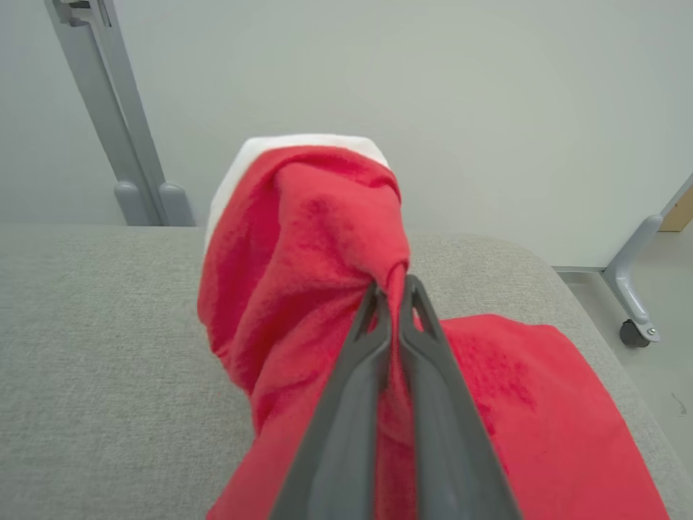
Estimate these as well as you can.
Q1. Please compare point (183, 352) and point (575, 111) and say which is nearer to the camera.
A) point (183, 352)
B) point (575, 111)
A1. A

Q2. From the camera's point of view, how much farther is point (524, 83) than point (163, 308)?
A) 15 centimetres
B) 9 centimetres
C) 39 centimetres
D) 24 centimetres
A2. D

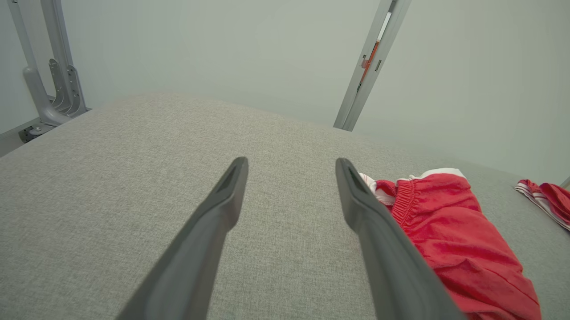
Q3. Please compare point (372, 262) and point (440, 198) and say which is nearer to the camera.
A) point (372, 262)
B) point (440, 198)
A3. A

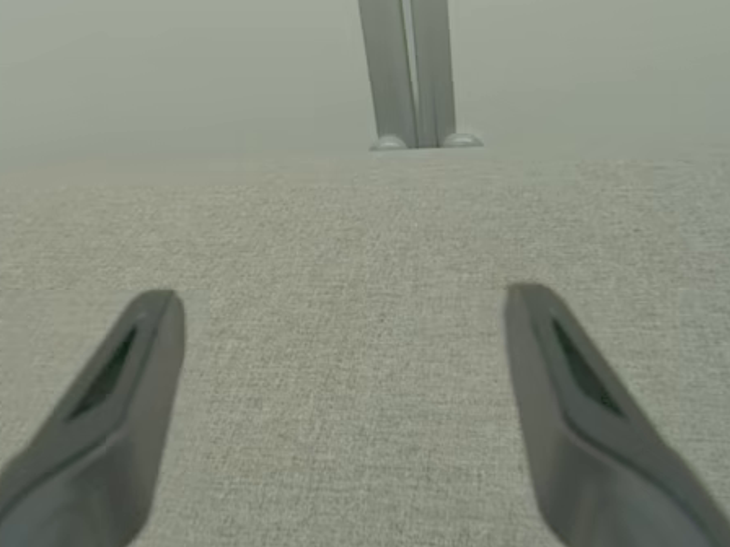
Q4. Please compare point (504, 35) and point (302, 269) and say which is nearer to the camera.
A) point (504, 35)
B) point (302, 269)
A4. B

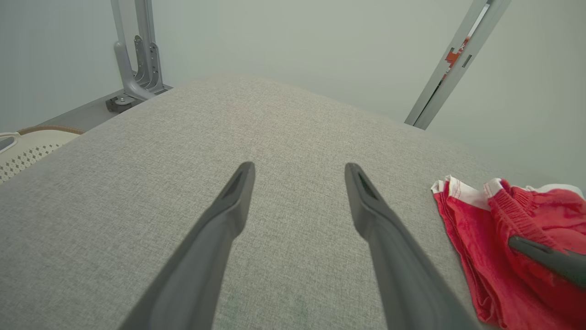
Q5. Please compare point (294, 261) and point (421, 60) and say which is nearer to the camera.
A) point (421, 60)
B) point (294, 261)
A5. B

